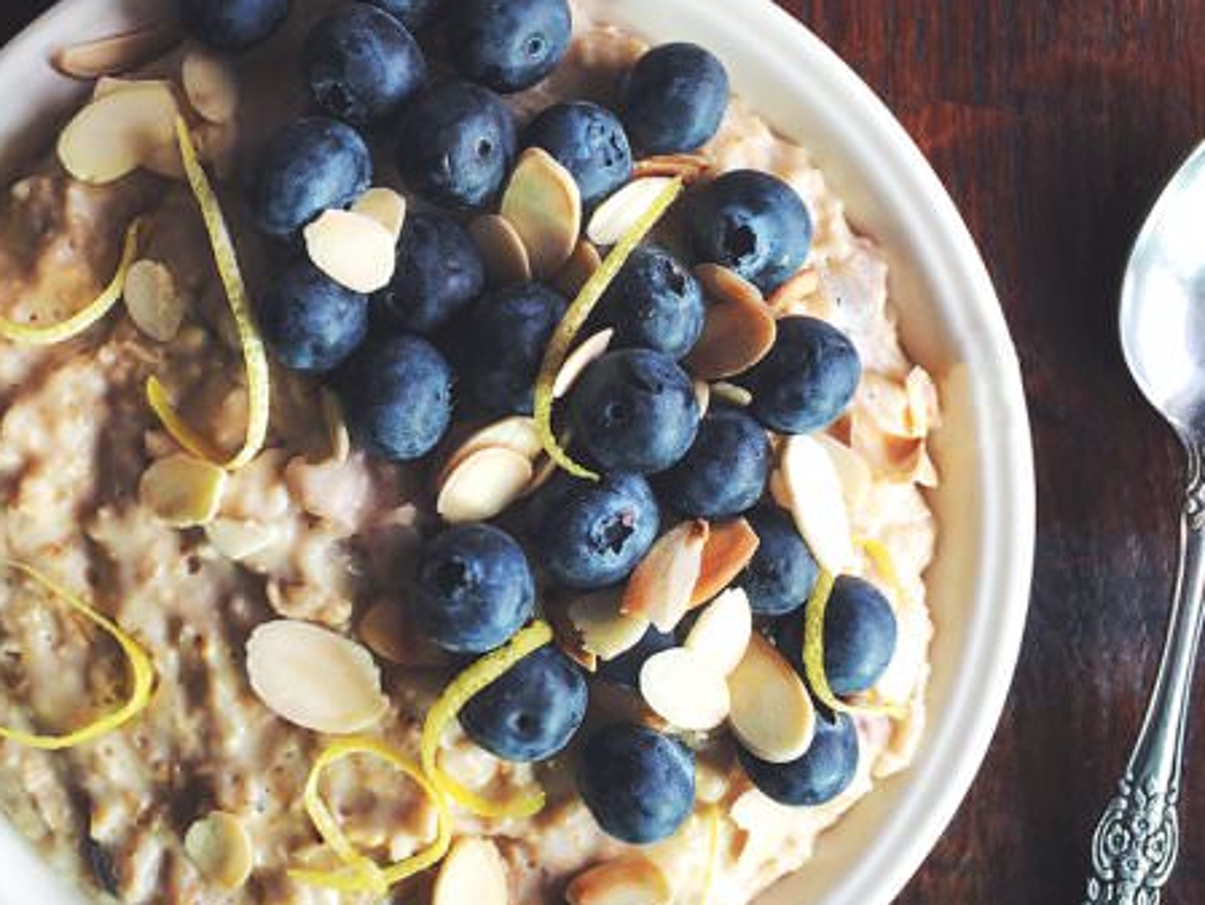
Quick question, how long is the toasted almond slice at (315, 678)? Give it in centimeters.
1.9 cm, roughly.
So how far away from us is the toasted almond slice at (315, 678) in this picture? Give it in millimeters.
Roughly 338 mm.
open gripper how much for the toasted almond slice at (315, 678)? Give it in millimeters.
12 mm or so.
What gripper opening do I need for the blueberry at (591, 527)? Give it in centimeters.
My estimate is 1.5 cm.
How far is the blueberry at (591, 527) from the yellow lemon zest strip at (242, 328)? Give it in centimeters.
It's about 4.9 cm.
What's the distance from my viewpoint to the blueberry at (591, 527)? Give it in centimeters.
About 32.9 cm.
